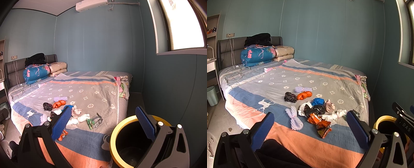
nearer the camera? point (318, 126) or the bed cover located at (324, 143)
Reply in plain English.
The bed cover located at (324, 143), by the look of it.
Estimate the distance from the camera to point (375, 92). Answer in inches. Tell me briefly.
Approximately 57.0 inches.
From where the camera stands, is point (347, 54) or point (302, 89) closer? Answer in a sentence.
Point (302, 89) sits closer.
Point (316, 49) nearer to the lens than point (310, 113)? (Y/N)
N
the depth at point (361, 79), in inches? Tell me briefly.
40.7 inches or so.
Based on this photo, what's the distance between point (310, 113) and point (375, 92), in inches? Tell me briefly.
Around 65.5 inches, point to point.
